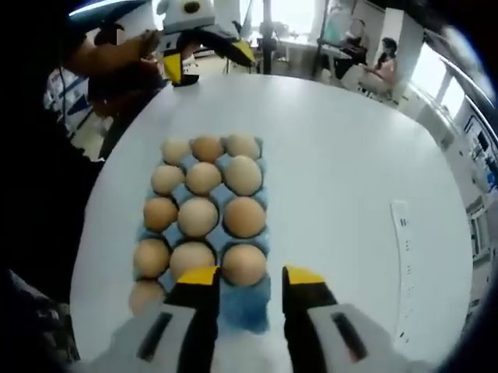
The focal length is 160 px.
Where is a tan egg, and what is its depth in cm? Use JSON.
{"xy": [244, 221], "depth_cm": 14.3}
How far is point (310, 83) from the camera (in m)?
0.422
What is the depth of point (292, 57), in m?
1.867
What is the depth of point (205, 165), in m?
0.173
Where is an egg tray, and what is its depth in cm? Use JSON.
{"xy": [243, 303], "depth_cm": 12.3}
